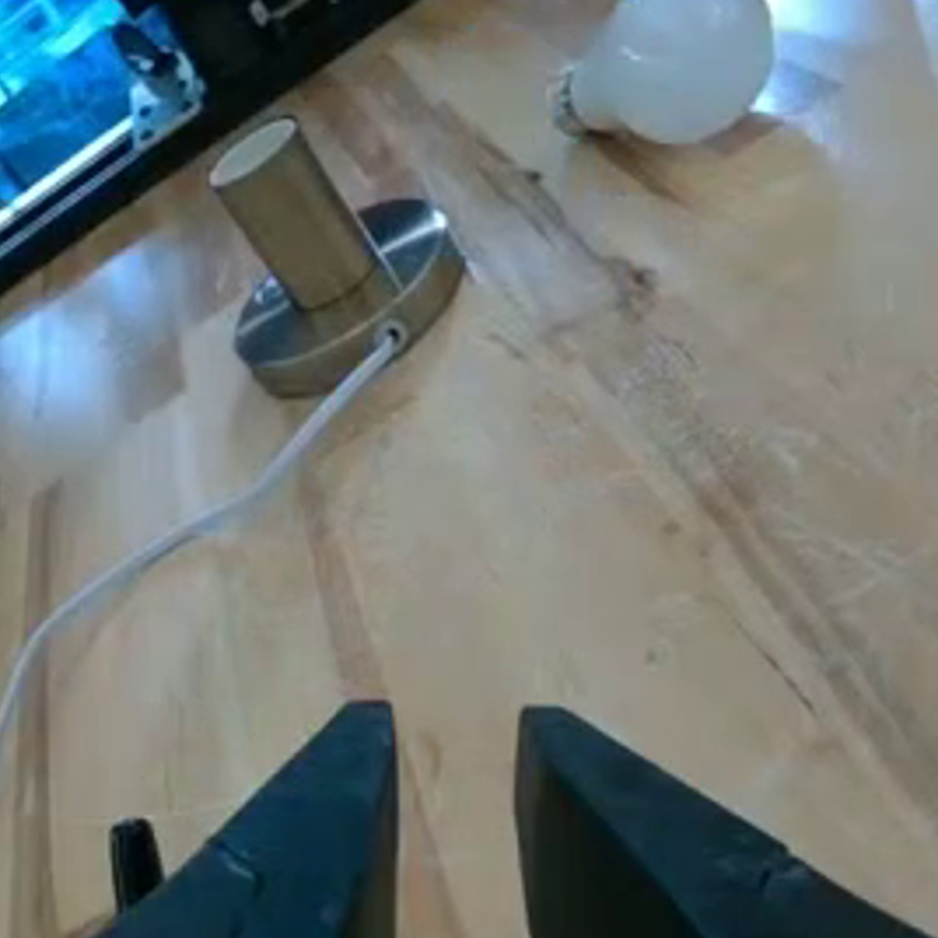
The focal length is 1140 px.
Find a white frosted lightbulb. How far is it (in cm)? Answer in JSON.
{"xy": [677, 57], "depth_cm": 38.1}
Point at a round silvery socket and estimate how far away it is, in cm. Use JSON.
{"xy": [327, 253], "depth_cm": 41.8}
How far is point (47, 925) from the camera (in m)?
0.32
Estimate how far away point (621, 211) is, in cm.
40.2
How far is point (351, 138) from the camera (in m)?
0.59
